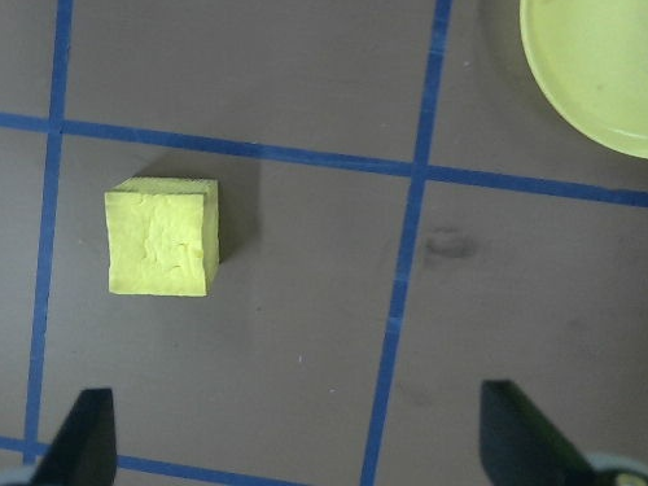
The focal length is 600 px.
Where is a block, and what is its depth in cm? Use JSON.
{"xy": [162, 219], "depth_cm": 35.1}
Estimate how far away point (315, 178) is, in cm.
40.0
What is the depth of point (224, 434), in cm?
43.1
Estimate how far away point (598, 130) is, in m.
0.373
